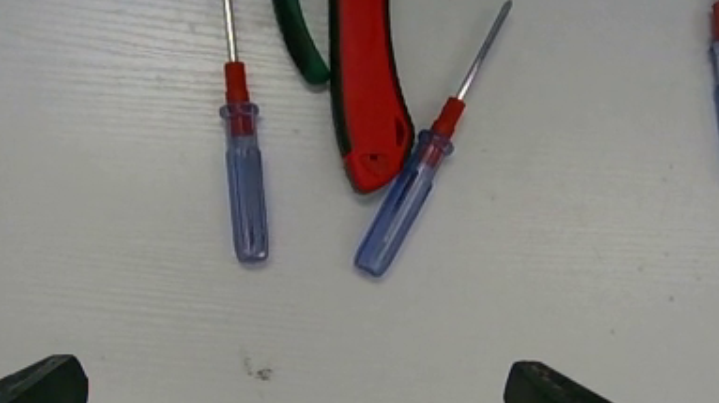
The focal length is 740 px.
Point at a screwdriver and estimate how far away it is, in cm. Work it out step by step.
Pixel: (406, 199)
Edges: (366, 273), (512, 0)
Size in the image = sqrt((512 - 366)**2 + (273 - 0)**2) = 310 px
Physical size ~ 16.8 cm
Distance = focal length * physical size / size in the image = 740 * 16.8 / 310 = 40.1 cm
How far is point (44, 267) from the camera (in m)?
0.37
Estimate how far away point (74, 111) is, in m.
0.37
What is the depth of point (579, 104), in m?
0.40
